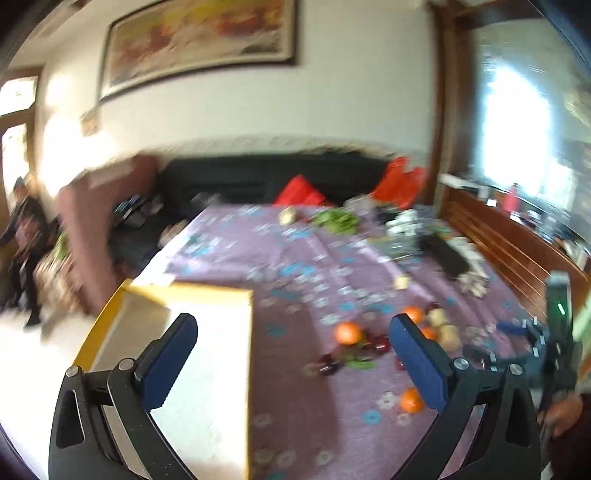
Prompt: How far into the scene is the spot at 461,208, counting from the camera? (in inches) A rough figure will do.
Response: Roughly 43 in.

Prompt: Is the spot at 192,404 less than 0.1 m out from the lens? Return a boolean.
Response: False

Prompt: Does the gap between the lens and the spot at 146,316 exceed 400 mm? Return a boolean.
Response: False

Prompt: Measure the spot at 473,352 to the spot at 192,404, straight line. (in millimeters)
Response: Roughly 410 mm.

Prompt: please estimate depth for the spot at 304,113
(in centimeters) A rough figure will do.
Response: Roughly 149 cm.

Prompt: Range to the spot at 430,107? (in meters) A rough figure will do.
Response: Roughly 1.41 m.

